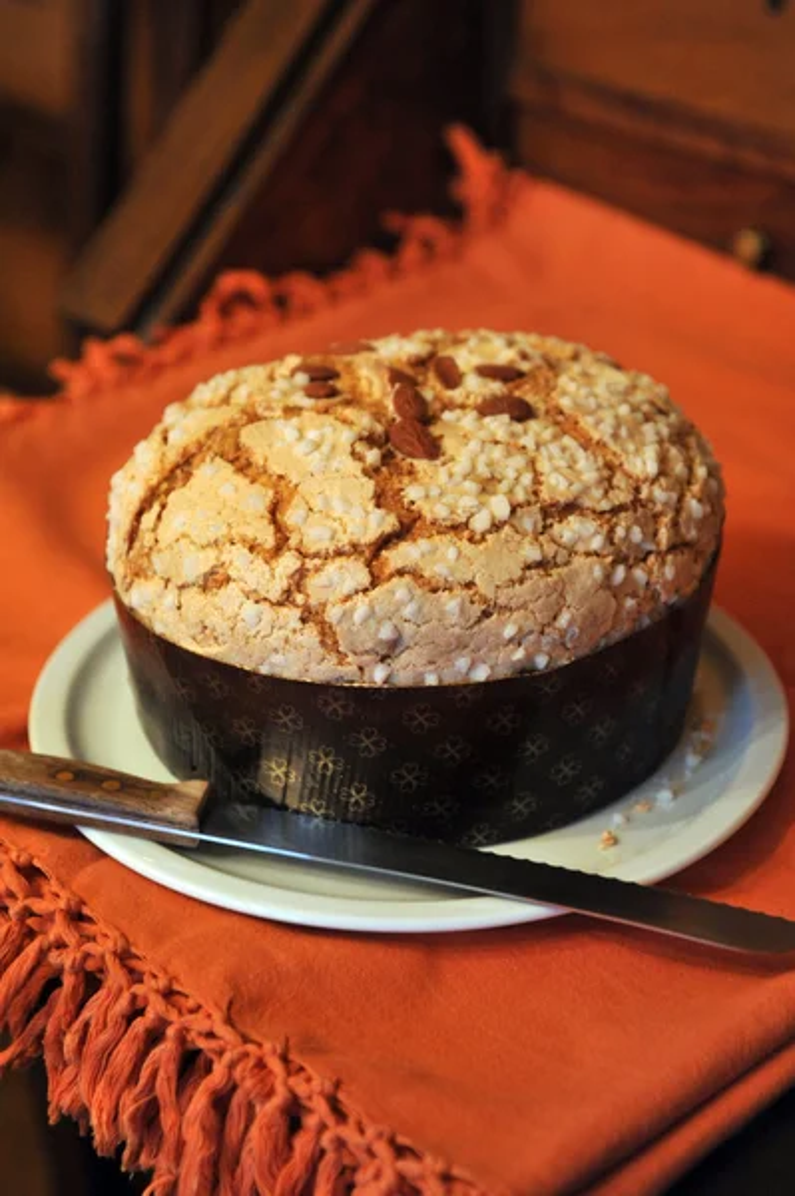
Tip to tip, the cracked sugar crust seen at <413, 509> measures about 8.3 inches.
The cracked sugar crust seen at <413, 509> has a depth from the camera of 29.6 inches.
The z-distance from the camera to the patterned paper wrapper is 29.2 inches.
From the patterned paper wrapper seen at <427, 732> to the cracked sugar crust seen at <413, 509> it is 3.0 inches.
